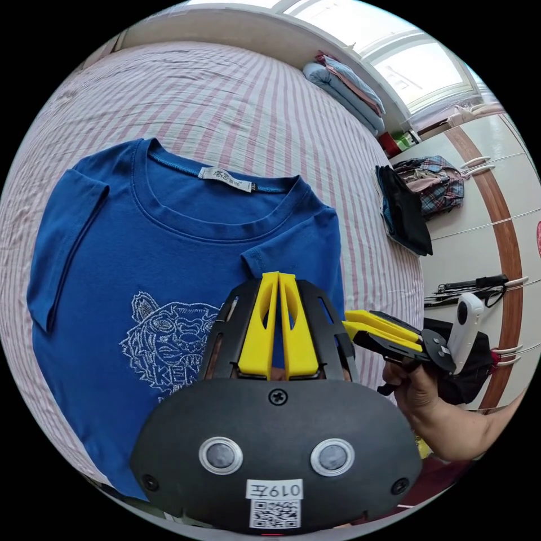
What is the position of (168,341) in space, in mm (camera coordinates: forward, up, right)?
(254, -131, -203)

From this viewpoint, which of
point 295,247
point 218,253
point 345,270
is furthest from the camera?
point 345,270

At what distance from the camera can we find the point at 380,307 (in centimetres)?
64.1

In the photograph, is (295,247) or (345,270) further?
(345,270)

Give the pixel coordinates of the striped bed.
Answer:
(226,101)

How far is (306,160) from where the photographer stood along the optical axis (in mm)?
545

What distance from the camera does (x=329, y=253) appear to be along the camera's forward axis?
482 millimetres

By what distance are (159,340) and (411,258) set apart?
5.065 ft

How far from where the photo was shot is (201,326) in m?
0.294

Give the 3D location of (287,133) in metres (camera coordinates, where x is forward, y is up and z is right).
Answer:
(0.518, 0.596, 0.066)

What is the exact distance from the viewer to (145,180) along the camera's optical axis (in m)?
0.259

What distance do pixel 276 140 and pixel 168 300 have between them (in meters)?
0.642

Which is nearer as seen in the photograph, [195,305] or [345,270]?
[195,305]

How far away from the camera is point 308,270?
443 millimetres

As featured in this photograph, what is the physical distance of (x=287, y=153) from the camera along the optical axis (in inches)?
19.76

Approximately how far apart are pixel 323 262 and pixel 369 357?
49.1 cm

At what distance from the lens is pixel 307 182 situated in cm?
53.3

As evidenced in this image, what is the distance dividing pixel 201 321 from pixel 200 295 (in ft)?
0.174

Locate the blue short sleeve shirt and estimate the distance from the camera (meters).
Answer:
(141, 254), 0.254 meters

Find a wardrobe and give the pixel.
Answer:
(491, 225)
